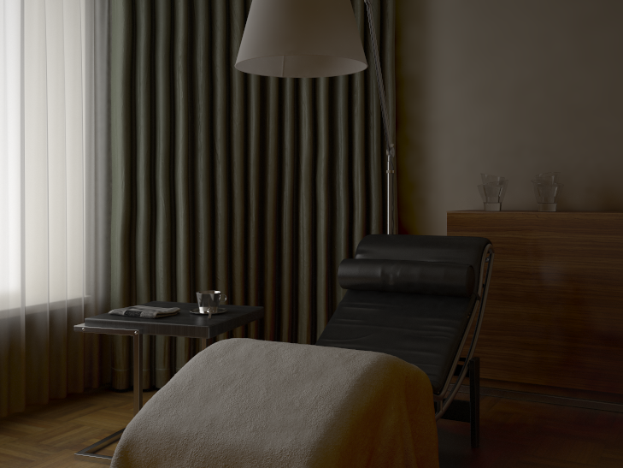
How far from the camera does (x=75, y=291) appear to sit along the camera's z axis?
11.8ft

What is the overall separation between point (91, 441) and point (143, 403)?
1.81 feet

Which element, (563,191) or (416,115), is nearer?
(563,191)

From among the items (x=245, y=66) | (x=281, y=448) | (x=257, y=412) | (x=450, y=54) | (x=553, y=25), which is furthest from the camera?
(x=450, y=54)

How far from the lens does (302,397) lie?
2024mm

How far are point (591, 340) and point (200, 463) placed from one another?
2207mm

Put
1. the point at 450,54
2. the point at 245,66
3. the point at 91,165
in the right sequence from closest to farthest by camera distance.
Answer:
1. the point at 245,66
2. the point at 91,165
3. the point at 450,54

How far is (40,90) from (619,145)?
9.22 ft

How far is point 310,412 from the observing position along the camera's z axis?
1958 millimetres

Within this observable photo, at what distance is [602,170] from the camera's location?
3.84 meters

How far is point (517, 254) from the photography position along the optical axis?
3624 millimetres

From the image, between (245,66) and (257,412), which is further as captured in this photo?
(245,66)

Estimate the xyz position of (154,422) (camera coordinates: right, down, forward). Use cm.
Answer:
(-42, 50, 205)

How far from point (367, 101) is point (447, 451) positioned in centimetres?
196

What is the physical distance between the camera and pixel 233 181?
12.7 ft

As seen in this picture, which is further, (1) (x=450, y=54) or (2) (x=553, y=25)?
(1) (x=450, y=54)

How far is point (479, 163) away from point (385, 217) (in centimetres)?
59

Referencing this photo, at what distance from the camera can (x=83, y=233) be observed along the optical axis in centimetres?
358

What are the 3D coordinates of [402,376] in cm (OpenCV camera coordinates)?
(27, 42, 226)

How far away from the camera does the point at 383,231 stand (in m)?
4.17

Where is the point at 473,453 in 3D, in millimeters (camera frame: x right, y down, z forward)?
(612, 827, 2914)

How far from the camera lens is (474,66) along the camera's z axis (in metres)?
4.12

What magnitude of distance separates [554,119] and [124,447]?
9.34 feet
